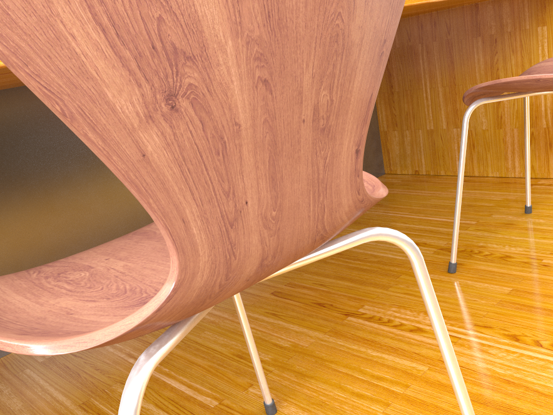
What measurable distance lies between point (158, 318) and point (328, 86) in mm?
190

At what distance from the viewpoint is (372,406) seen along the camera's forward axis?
828 mm

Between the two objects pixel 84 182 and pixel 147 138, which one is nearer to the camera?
pixel 147 138

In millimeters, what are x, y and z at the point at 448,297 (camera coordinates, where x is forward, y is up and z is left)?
(1116, -179, -343)

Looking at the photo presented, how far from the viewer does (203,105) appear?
0.31 meters

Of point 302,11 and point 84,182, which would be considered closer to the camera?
point 302,11

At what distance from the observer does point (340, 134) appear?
1.33 ft

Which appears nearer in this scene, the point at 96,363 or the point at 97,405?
the point at 97,405

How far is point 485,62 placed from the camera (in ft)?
5.77

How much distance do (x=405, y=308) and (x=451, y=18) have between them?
110 centimetres

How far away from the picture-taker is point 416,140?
2020 mm

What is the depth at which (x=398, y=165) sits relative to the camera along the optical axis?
211 centimetres

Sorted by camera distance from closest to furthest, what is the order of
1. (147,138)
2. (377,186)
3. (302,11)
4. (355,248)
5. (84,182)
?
(147,138), (302,11), (377,186), (84,182), (355,248)

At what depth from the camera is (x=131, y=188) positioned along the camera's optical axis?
0.96 feet

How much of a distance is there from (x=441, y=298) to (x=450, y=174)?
946 mm

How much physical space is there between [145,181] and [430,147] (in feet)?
5.94

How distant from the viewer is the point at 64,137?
4.16 feet

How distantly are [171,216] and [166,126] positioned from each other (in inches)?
2.0

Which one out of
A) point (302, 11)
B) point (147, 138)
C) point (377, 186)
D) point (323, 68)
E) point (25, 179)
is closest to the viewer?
point (147, 138)

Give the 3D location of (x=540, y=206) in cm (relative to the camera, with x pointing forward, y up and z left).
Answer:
(151, 0, -71)

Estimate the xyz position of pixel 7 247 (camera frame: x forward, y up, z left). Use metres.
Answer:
(1.20, -0.09, 0.59)

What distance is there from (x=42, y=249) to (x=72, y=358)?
10.6 inches

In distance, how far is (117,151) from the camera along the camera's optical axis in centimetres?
28
